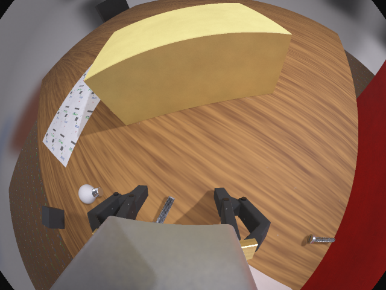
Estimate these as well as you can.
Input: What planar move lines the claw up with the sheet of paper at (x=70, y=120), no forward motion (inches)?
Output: The move is 10.4 in left and 3.5 in up.
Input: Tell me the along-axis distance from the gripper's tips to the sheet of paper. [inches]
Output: Estimated 4.6 in.
